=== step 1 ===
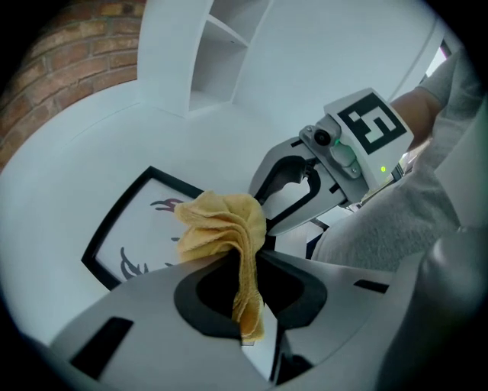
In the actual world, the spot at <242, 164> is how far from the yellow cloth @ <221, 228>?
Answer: 6.3 inches
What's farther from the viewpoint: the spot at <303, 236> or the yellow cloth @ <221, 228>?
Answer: the spot at <303, 236>
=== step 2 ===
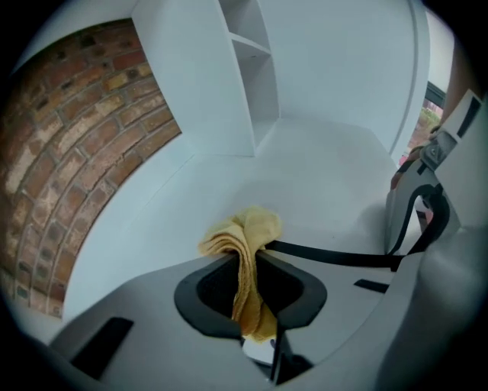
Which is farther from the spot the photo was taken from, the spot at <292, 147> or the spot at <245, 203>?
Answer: the spot at <292, 147>
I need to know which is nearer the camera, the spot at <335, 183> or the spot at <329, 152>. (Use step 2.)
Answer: the spot at <335, 183>
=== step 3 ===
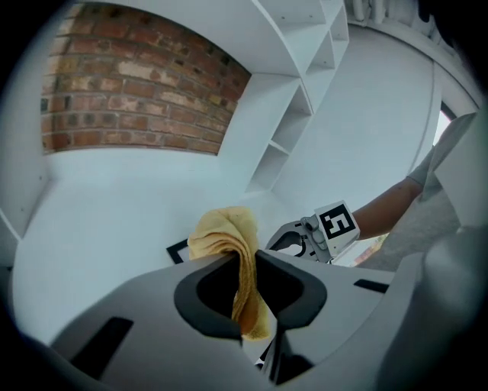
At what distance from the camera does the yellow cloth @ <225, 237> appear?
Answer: 4.0 inches
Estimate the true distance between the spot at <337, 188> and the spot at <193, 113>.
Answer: 34.5 inches
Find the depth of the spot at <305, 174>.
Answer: 26.1 inches
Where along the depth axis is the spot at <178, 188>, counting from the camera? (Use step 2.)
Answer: 10.2 inches
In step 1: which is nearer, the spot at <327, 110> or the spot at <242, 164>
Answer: the spot at <327, 110>
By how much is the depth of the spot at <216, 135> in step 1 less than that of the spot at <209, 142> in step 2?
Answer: 1.5 inches
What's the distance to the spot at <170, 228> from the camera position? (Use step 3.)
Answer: 9.1 inches
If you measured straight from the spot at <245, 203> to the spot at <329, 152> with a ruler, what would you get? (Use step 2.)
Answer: 9.1 inches
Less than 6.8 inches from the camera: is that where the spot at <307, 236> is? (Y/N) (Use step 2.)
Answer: Y
